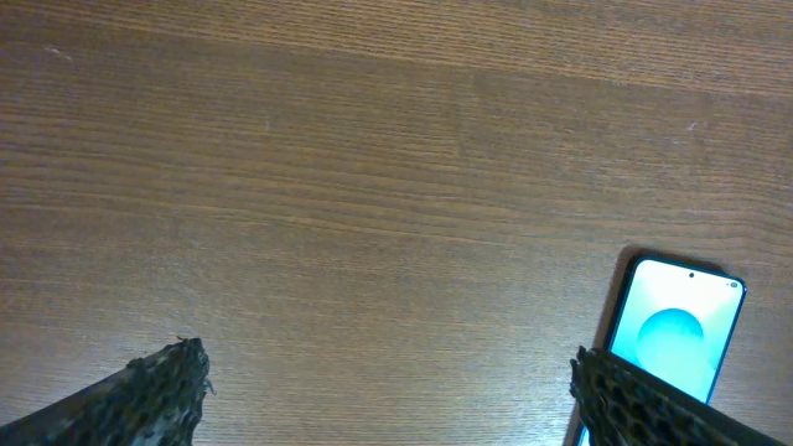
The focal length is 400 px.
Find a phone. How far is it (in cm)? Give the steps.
Position in the image: (682, 299)
Edge pixels: (616, 304), (728, 342)
Size in pixels = √((728 - 616)² + (342 - 304)²) = 118 px
Real size ≈ 7.9 cm
Distance = focal length · real size / size in pixels = 400 · 7.9 / 118 = 26.8 cm
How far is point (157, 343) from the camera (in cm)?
24.9
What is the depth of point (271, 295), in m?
0.250
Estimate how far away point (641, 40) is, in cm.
24.5
